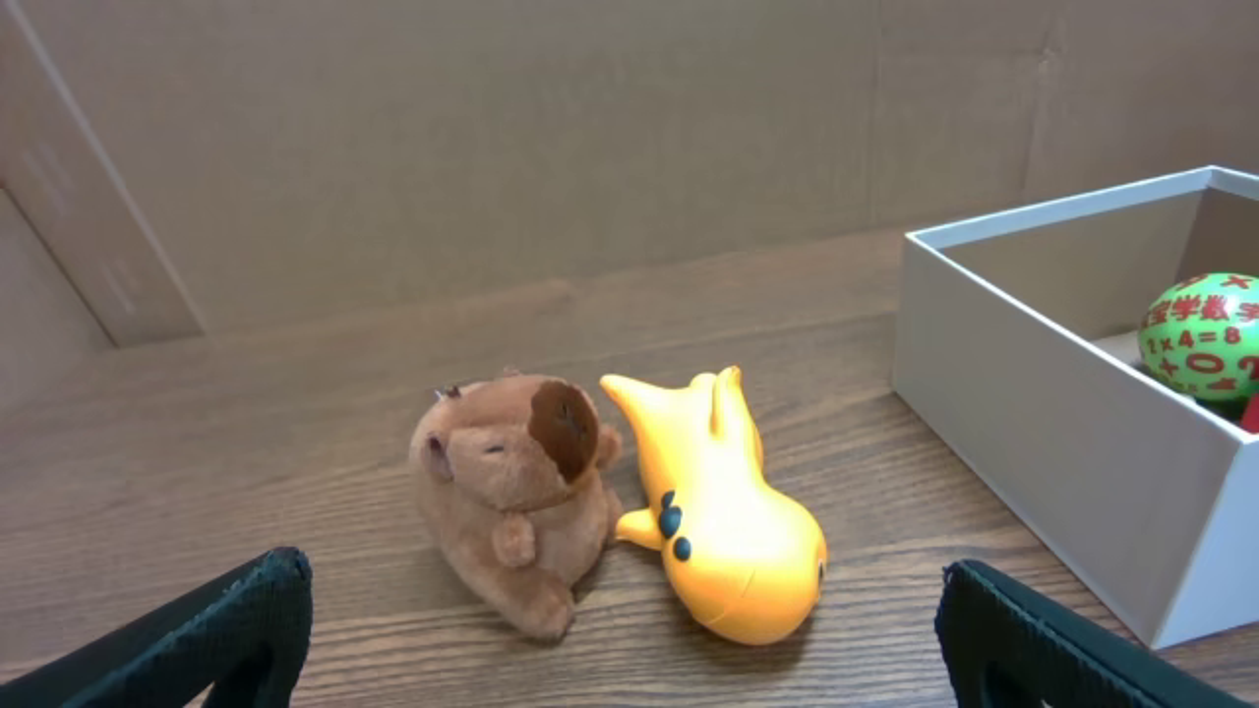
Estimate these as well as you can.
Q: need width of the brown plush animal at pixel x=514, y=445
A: 9.7 centimetres
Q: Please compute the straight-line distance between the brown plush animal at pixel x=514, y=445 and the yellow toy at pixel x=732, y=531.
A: 8.9 centimetres
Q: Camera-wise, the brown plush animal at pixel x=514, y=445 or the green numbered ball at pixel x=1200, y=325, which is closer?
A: The brown plush animal
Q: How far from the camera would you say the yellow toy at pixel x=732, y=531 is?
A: 23.8 centimetres
